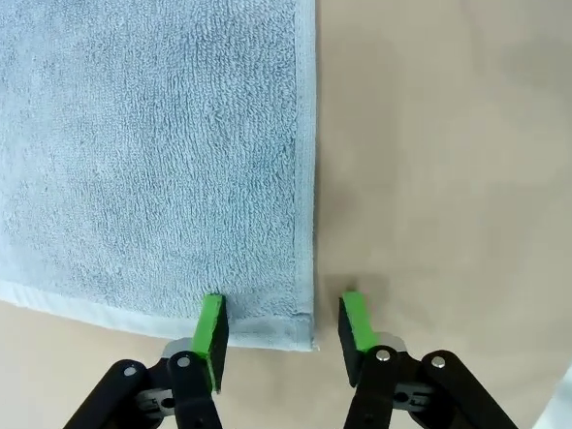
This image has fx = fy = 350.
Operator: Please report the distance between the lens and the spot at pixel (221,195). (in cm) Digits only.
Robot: 14.1
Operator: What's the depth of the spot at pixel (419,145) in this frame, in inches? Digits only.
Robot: 5.0
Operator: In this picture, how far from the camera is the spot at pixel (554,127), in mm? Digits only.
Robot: 117
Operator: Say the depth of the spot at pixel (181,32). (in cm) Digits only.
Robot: 12.0
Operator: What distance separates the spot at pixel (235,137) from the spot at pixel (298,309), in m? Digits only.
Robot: 0.080
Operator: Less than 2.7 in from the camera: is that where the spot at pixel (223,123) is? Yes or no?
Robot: No.
